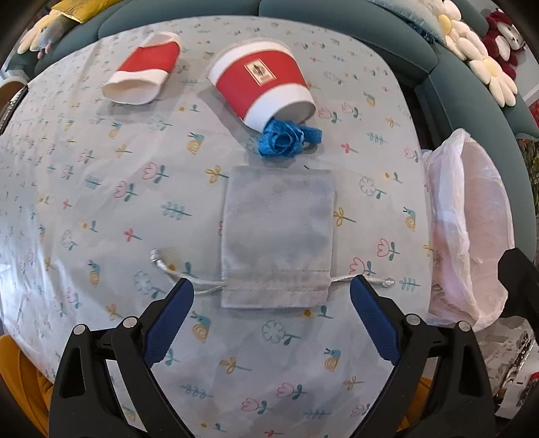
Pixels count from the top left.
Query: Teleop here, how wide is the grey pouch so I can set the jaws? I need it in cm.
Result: 7.8
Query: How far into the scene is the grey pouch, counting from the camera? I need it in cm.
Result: 14.0
